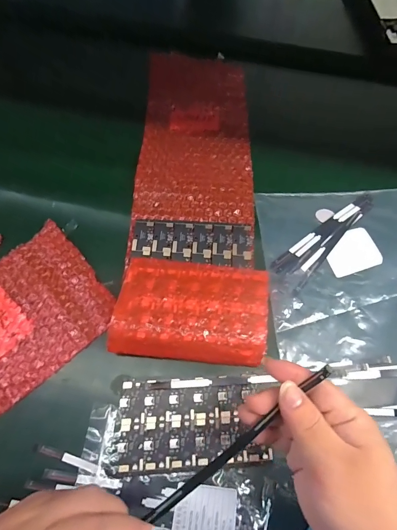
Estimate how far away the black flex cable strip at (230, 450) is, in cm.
20.3
